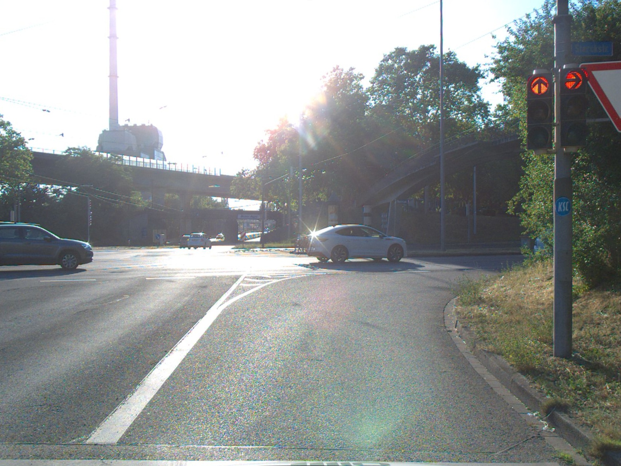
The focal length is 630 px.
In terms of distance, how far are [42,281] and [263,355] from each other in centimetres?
1280

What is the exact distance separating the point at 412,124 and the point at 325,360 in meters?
73.9

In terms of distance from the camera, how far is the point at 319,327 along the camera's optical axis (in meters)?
9.80

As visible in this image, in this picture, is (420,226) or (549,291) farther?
(420,226)

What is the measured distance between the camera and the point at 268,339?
8679 millimetres

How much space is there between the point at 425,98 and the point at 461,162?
90.6ft

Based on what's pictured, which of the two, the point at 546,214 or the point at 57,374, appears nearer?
the point at 57,374

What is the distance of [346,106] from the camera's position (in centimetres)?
7606

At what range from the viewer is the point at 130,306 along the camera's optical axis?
40.6 feet

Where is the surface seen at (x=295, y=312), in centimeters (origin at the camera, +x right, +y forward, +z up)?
(-28, 1148, -139)

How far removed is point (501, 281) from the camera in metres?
15.5

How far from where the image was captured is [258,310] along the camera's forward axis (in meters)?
11.8

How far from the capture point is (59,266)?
2248cm

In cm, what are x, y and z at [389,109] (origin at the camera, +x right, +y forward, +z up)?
(913, 7241, 1356)

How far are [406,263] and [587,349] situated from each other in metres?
20.1

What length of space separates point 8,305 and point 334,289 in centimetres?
743

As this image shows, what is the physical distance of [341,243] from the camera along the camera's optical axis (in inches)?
1065

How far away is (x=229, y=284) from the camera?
56.7 feet

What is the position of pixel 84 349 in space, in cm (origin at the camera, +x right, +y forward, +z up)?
(-289, 799, -142)

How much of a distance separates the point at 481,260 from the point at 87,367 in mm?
24459

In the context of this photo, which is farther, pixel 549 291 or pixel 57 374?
pixel 549 291

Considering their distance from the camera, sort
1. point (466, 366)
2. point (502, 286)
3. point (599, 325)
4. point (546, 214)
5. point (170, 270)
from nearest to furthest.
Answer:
1. point (466, 366)
2. point (599, 325)
3. point (546, 214)
4. point (502, 286)
5. point (170, 270)

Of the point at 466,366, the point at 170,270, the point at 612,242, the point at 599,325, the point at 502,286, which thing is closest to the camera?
the point at 466,366
